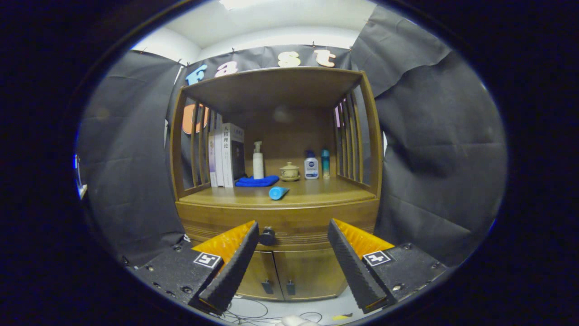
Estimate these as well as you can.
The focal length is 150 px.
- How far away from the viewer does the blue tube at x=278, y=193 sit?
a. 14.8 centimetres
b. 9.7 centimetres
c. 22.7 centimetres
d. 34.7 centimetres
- d
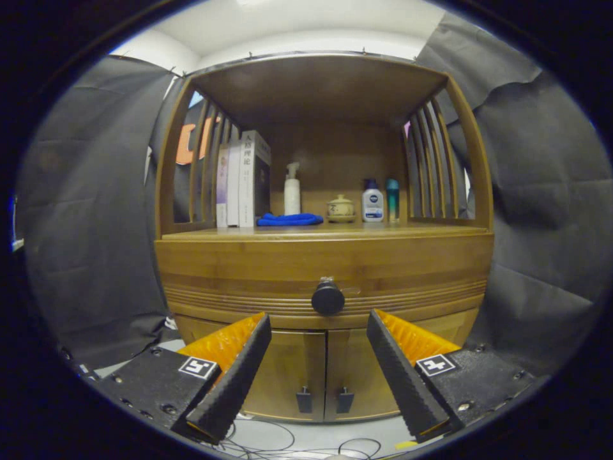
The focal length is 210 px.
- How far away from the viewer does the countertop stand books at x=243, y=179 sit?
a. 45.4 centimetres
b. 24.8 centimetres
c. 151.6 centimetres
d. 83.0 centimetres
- a
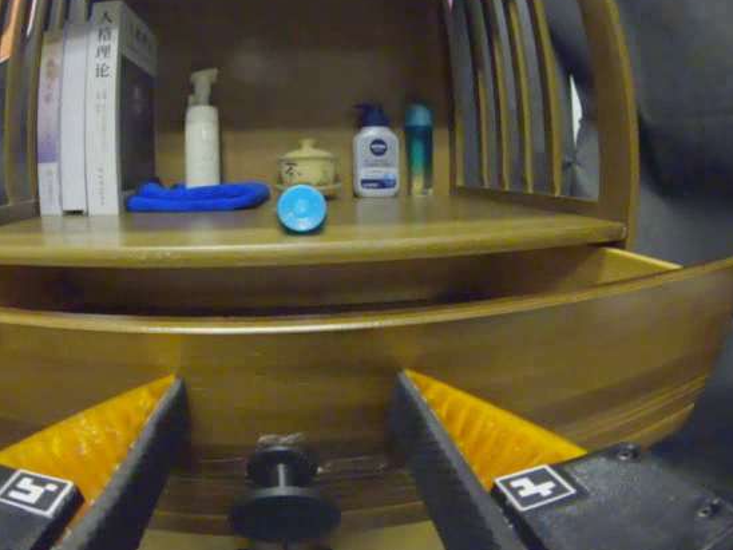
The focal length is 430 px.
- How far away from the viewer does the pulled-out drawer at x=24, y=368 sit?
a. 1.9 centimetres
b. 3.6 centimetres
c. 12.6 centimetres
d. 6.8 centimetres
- c
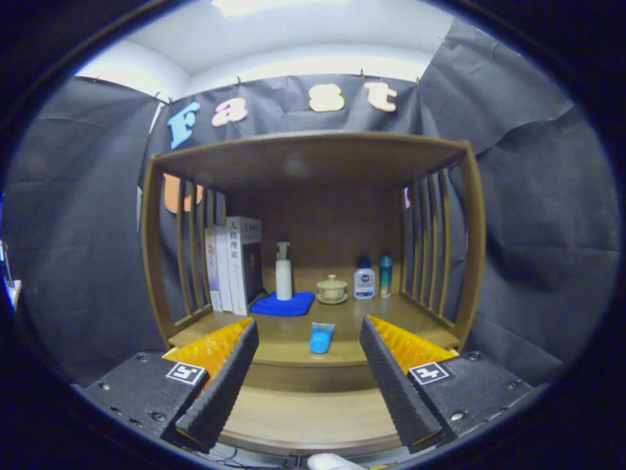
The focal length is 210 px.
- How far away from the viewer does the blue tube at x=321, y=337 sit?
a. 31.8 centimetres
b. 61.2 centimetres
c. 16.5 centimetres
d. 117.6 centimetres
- a
